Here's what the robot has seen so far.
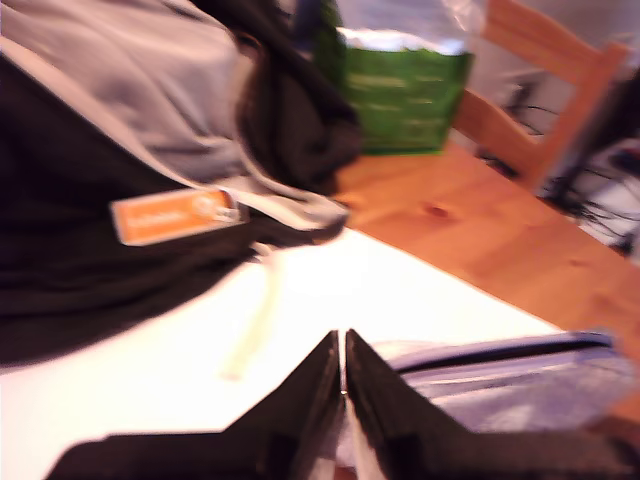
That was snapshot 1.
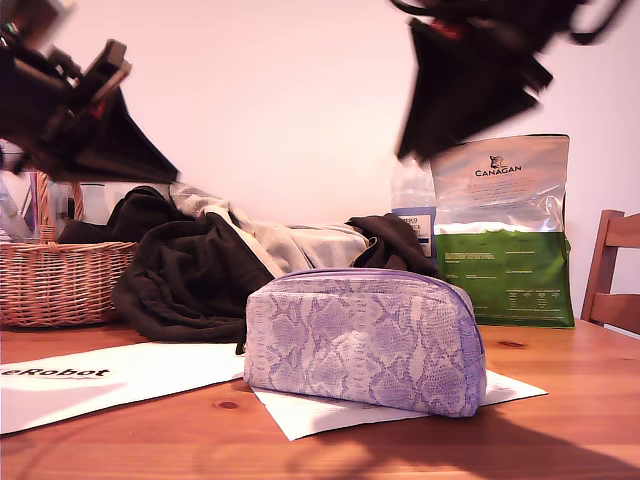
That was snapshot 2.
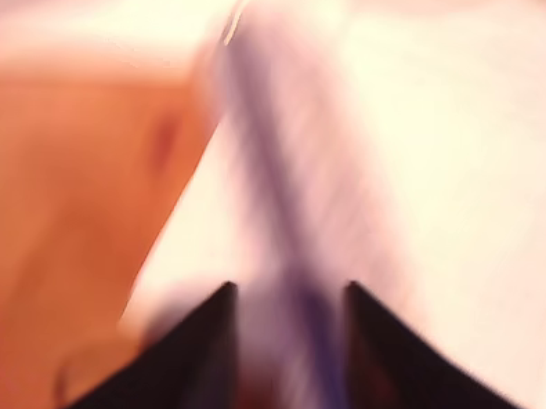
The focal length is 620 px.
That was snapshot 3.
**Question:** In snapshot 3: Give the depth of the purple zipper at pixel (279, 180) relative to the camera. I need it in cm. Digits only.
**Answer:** 32.5

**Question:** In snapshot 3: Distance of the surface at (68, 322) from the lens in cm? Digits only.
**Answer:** 31.0

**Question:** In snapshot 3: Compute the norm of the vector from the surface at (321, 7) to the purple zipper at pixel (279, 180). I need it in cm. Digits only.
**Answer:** 10.8

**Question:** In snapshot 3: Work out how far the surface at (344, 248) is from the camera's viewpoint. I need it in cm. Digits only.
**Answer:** 31.0

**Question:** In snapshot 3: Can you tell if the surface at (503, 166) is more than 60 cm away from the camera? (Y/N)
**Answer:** N

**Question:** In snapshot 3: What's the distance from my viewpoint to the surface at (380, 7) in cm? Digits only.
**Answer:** 35.2

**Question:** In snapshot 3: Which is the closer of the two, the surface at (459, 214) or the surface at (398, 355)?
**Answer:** surface at (398, 355)

